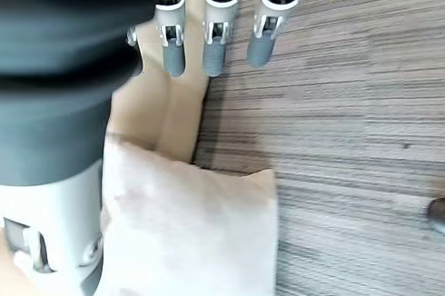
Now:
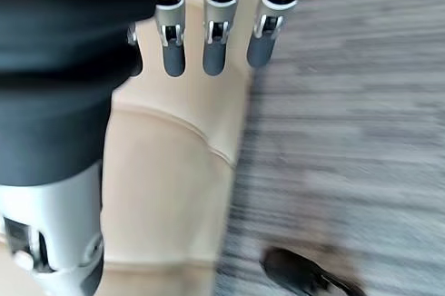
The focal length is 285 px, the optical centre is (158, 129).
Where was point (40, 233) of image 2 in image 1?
on the gripper
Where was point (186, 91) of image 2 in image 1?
hidden
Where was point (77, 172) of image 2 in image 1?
on the gripper
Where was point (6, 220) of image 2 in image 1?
on the gripper
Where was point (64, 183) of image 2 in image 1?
on the gripper
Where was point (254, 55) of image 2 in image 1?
on the gripper
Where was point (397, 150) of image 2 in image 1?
[340, 64]
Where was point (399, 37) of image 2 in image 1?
out of view
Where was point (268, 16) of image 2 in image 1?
on the gripper
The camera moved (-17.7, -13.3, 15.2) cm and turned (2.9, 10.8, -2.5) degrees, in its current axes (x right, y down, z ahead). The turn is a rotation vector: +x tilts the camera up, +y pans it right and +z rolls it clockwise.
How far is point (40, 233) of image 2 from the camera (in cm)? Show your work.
Same point in image 1: it moves with the camera, so can't triangulate
Depth by eye ~ 7.8 cm
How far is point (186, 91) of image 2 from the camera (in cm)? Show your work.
Same point in image 1: hidden, so can't triangulate
Depth by eye ~ 42.3 cm
